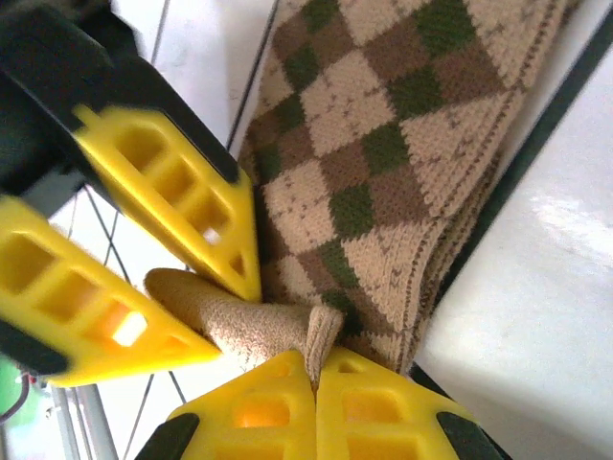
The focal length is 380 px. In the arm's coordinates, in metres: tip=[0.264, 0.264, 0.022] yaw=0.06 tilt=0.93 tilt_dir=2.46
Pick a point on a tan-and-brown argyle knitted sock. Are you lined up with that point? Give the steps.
Tan-and-brown argyle knitted sock: pixel (393, 98)
Where the gripper would land if it went straight down: (350, 364)
Gap right in the picture ≈ 0.024 m
Gap up in the picture ≈ 0.064 m
Picture right, in the arm's axes = (cos(yaw), sin(yaw)) = (cos(0.06), sin(0.06)) = (0.998, 0.060)
Picture up, in the arm's axes = (-sin(yaw), cos(yaw)) = (-0.060, 0.998)
Move = gap right * picture right + gap up * picture up = 0.024 * (0.998, 0.060) + 0.064 * (-0.060, 0.998) = (0.020, 0.065) m
Target = tip + move = (0.264, 0.264) + (0.020, 0.065) = (0.284, 0.329) m
Length of the move = sqrt(0.020^2 + 0.065^2) = 0.068 m
Lined up (within 0.02 m)? 0.068 >= 0.02, so no
